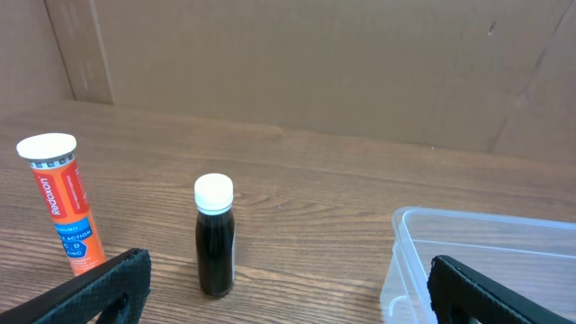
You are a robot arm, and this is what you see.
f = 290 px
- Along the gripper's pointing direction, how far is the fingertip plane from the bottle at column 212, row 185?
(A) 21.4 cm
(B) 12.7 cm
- B
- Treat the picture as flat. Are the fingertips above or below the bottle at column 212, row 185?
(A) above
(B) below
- B
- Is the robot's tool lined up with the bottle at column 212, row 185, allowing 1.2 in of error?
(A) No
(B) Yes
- A
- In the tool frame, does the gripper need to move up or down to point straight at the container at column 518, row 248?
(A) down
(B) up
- A
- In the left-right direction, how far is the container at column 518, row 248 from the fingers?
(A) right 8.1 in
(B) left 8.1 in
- A
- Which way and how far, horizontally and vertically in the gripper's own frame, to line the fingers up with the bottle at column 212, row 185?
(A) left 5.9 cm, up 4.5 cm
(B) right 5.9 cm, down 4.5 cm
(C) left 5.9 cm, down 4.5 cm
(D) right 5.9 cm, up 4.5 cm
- C
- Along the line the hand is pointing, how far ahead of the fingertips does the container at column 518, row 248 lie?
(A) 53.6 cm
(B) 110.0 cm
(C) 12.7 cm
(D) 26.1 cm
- C
